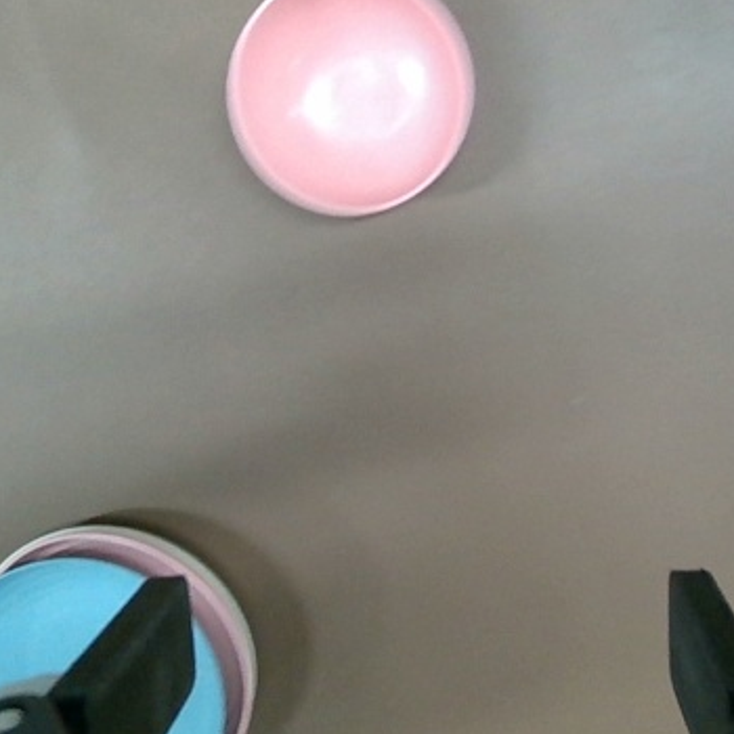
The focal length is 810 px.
Compared with the pink plate at (349, 80), the blue plate at (17, 632) sits to the left in the photo.
the on-screen vertical direction for getting the pink plate at (349, 80) to the blue plate at (17, 632) is down
